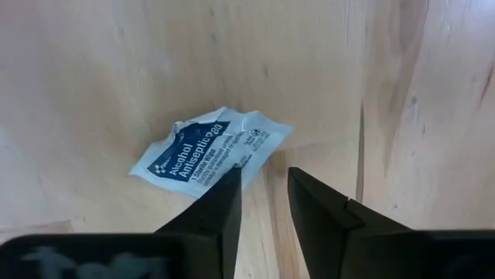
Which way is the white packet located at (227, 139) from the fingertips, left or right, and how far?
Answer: Left by 1.8cm
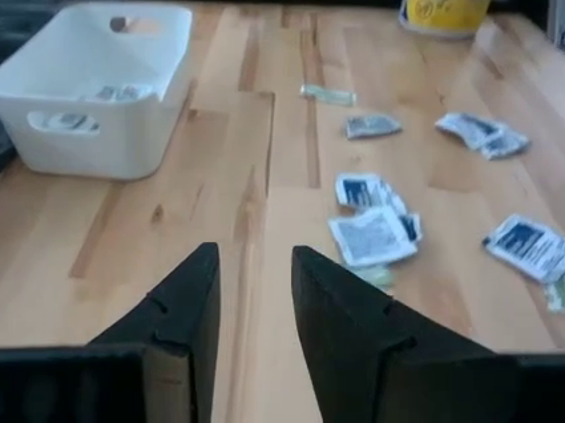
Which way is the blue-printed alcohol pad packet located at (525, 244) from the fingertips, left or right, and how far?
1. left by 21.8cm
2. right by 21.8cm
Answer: 2.
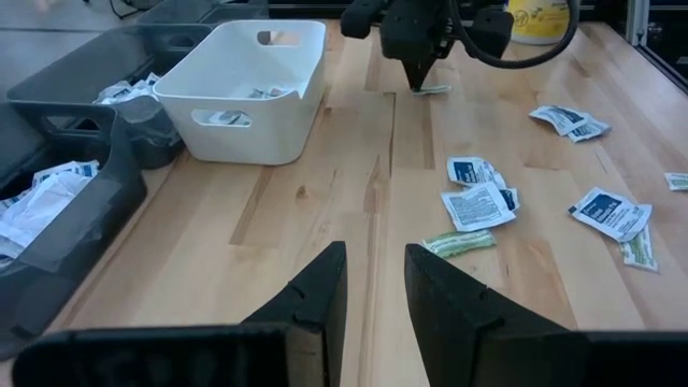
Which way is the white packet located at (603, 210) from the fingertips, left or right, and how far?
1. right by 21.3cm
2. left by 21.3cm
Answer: 1.
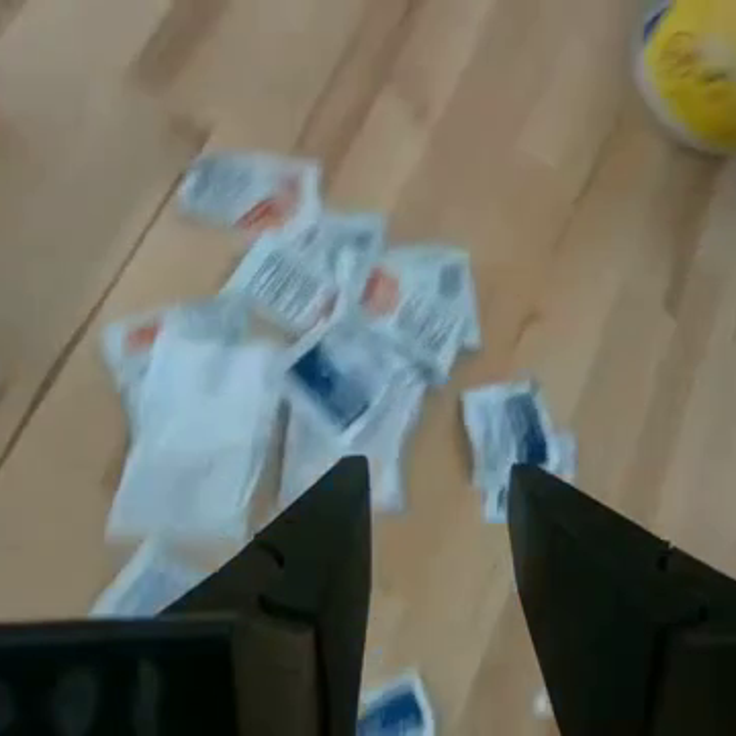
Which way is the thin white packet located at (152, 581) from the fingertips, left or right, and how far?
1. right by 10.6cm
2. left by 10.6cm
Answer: 2.
